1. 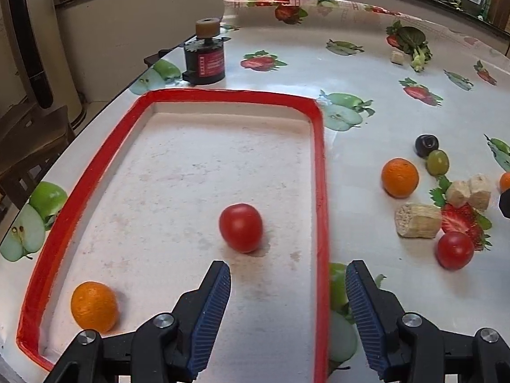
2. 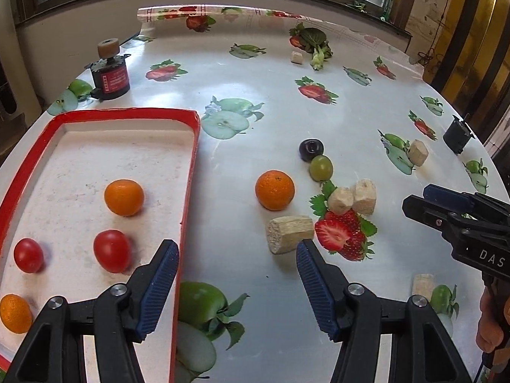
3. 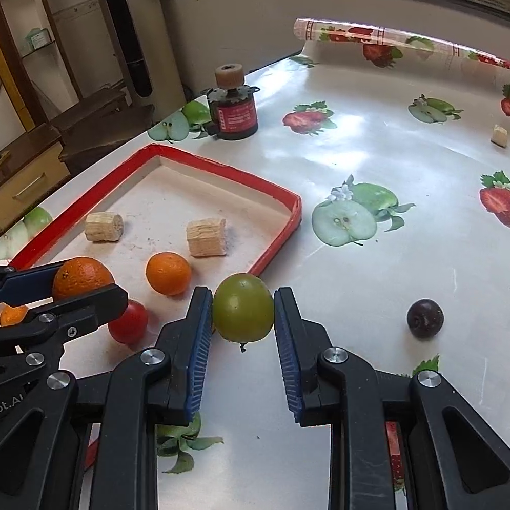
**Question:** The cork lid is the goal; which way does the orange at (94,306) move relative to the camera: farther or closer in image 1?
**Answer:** Farther.

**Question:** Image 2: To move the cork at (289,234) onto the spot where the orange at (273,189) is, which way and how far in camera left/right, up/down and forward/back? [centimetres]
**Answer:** 0.9 cm left, 3.4 cm up and 2.3 cm forward.

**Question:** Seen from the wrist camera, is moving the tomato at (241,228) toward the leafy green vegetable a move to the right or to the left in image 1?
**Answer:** Right.

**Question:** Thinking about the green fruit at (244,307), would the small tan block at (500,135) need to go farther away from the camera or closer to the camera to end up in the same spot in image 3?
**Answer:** Closer.

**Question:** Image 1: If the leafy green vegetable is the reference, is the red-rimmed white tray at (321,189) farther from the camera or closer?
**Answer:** Closer.

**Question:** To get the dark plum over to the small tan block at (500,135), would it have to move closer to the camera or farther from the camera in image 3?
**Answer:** Farther.

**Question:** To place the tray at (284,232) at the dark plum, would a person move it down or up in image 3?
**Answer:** Down.

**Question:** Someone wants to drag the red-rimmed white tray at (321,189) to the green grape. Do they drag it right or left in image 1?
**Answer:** Right.

